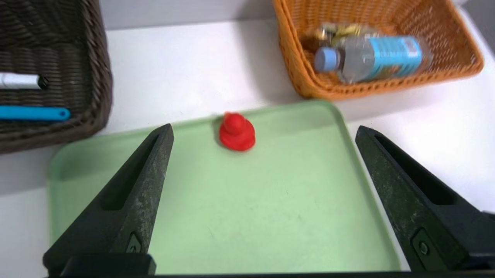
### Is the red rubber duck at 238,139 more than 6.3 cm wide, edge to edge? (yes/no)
No.

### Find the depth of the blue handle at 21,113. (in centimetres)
27 cm.

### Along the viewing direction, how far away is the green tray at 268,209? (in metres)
0.31 m.

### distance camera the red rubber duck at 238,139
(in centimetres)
32 cm.

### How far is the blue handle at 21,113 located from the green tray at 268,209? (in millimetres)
302 mm.

